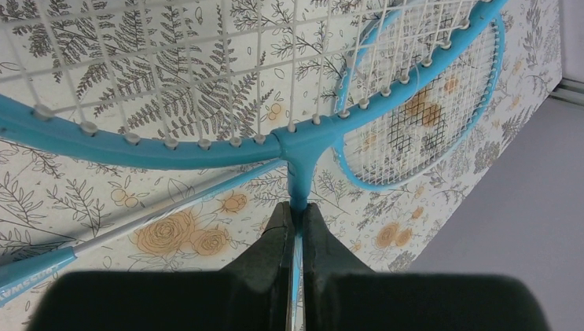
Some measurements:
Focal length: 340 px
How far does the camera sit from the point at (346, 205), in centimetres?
Close to 35.9 cm.
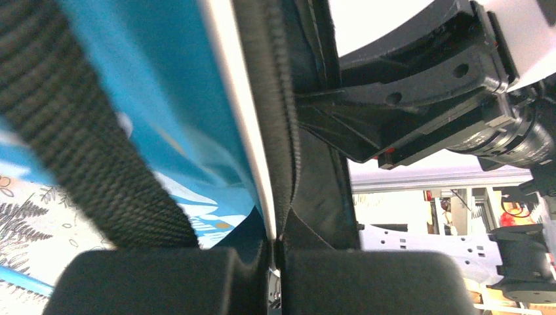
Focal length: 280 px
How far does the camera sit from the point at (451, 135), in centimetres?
Close to 15.8 cm.
